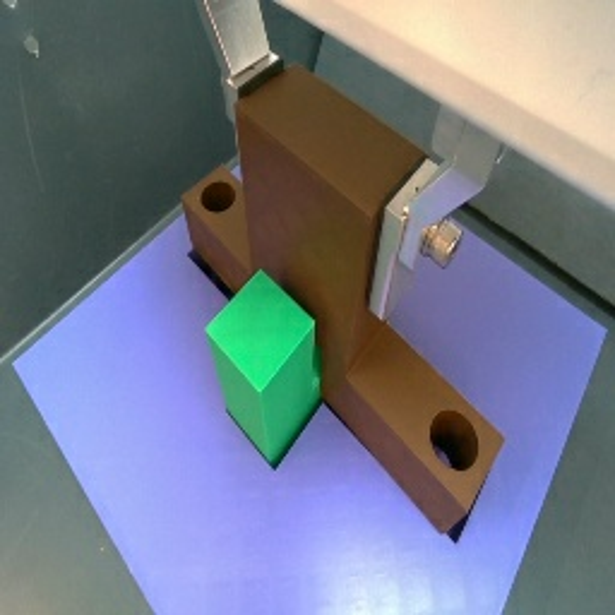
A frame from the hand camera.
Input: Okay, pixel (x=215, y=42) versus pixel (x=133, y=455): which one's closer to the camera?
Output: pixel (x=215, y=42)
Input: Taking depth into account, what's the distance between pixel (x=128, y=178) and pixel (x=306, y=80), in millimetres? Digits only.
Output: 203
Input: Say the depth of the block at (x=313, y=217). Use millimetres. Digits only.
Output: 123
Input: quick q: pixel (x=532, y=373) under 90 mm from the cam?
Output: no
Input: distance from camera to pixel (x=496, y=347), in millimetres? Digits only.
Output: 202
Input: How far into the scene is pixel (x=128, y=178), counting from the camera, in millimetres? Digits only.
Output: 286
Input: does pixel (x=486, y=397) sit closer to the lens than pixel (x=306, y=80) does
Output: no
